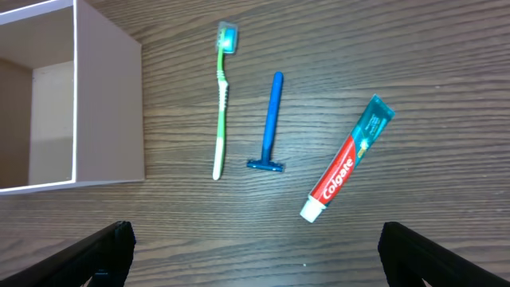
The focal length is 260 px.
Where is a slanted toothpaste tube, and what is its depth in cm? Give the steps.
Position in the image: (378, 115)
Opposite edges: (308, 221), (384, 104)
Size in pixels = √((384 − 308)² + (221 − 104)²) = 140 px
True size ≈ 14.5 cm
Distance from the camera = focal length × true size / size in pixels = 260 × 14.5 / 140 = 26.9 cm
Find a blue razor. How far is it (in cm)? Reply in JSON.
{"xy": [264, 163], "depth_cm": 28.8}
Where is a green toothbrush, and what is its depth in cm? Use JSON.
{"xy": [227, 34], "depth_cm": 31.5}
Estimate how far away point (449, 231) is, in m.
0.25
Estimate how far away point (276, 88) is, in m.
0.29
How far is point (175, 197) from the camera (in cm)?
31.4
